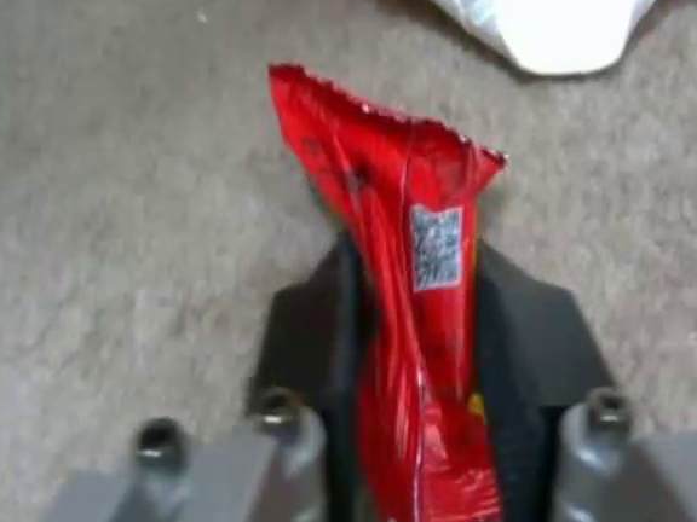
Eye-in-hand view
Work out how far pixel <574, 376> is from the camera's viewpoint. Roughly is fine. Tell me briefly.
Roughly 3 inches.
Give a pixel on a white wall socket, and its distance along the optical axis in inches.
This image doesn't seem to have a white wall socket in it.
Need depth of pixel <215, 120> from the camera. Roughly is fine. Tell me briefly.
6 inches, roughly.
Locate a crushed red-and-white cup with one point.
I can't spot any crushed red-and-white cup.
